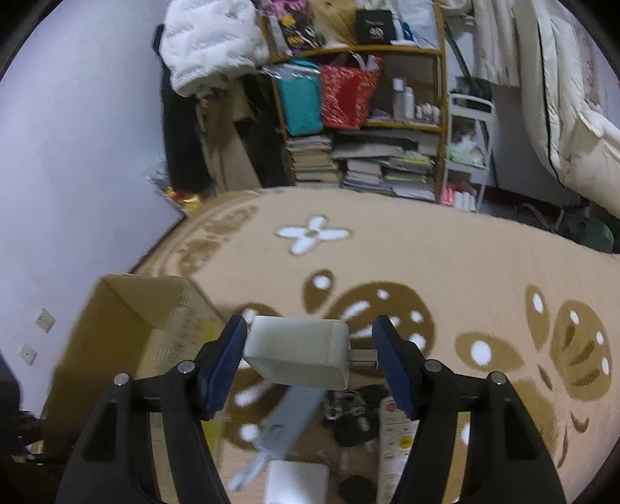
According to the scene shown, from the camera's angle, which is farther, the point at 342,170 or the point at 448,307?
the point at 342,170

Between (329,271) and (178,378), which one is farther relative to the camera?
(329,271)

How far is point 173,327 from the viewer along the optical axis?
5.31 inches

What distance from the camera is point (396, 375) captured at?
0.251 ft

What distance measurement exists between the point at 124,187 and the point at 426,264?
1193mm

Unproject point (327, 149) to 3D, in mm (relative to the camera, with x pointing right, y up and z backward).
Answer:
(71, 461, -946)

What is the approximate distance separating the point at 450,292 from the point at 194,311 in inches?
10.42

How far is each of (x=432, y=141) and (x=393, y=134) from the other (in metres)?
0.173

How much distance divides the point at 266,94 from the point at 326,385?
47.44 inches

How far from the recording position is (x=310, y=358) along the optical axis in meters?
0.110

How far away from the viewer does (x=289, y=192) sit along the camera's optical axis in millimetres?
477

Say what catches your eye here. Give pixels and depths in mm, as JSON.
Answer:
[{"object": "white charger", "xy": [298, 355], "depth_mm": 113}, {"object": "cardboard box", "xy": [128, 310], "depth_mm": 219}]

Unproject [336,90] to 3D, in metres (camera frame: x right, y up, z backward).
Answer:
(0.093, 0.602, -0.708)

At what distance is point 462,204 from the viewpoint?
896 mm

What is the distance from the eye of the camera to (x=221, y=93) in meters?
0.776

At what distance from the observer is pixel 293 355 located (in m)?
0.114

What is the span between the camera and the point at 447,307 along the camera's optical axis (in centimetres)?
23.2

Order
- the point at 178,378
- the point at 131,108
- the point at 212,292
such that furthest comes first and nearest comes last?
the point at 131,108 > the point at 212,292 > the point at 178,378
